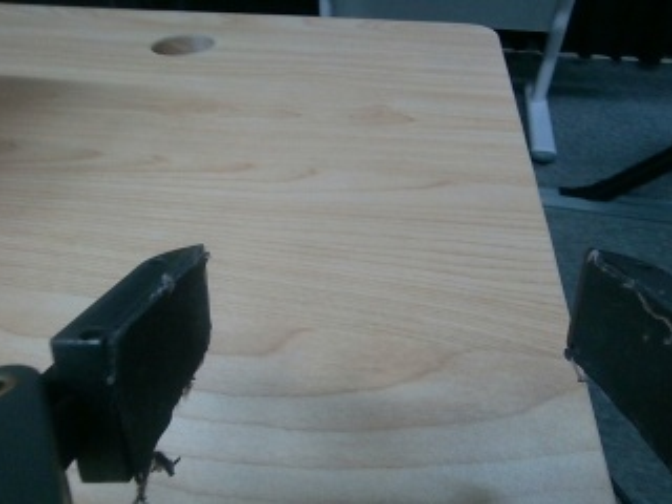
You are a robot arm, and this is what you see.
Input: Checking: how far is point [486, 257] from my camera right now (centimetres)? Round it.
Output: It's 19 centimetres away.
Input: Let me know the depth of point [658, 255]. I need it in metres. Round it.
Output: Somewhere near 1.04 metres.
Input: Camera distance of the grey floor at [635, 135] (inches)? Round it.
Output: 56 inches from the camera.
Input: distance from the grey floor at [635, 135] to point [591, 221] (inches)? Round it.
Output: The distance is about 21 inches.
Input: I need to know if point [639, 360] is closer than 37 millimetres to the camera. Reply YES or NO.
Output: NO
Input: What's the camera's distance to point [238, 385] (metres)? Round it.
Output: The camera is 0.14 metres from point [238, 385].
